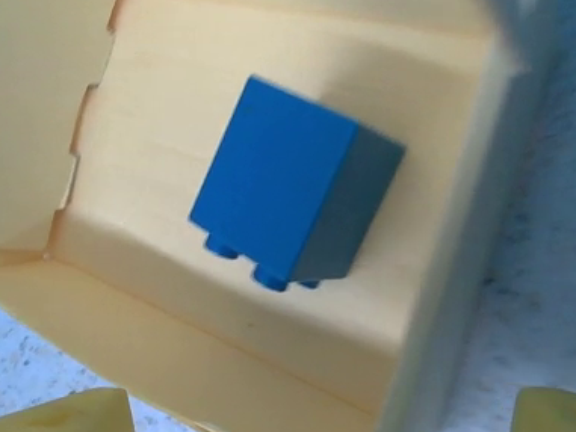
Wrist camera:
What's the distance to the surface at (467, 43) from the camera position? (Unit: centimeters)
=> 14.5 cm
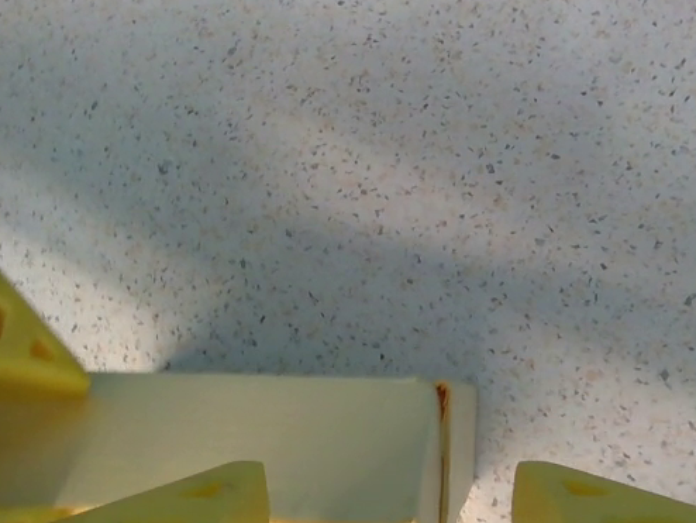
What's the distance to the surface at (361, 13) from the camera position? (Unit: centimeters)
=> 28.5 cm
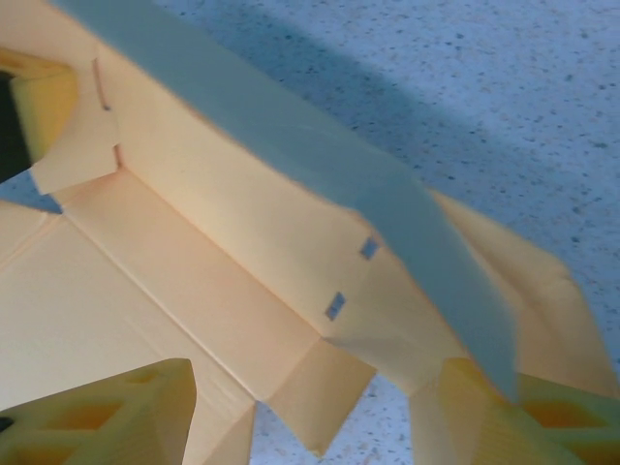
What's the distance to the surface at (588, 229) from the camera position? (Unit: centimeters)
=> 21.6 cm
